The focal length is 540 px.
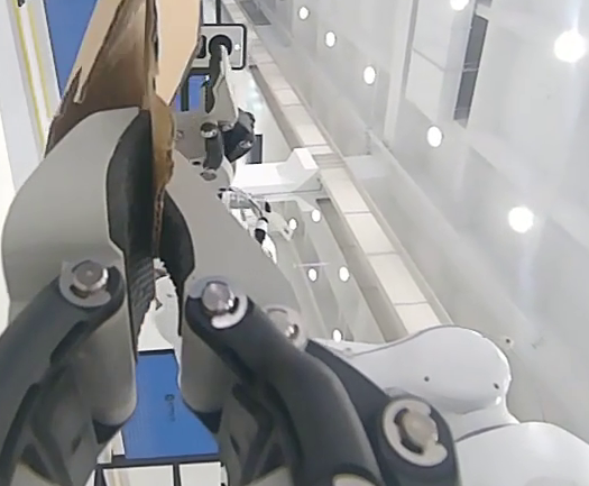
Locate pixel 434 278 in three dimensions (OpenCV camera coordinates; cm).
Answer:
(150.2, 36.9, 654.6)

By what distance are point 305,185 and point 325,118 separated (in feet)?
4.124

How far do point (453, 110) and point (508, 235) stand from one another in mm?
1439

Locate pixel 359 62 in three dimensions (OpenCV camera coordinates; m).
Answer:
(0.912, -2.460, 7.492)

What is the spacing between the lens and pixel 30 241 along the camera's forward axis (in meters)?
0.093

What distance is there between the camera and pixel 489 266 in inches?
238.06

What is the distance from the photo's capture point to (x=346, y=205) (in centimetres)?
730.3

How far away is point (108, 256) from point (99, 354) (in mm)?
17

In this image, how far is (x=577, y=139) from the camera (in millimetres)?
4997

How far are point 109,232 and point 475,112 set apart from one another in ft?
20.612

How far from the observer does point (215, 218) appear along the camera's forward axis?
4.42 inches

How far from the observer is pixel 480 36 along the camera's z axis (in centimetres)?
586.4

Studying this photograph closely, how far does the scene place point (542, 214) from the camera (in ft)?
17.611

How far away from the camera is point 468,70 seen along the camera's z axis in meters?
6.032

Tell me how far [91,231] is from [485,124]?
20.209 ft

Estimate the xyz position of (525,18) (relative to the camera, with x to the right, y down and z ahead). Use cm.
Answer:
(207.3, -201.4, 512.4)

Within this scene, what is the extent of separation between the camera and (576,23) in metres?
4.746
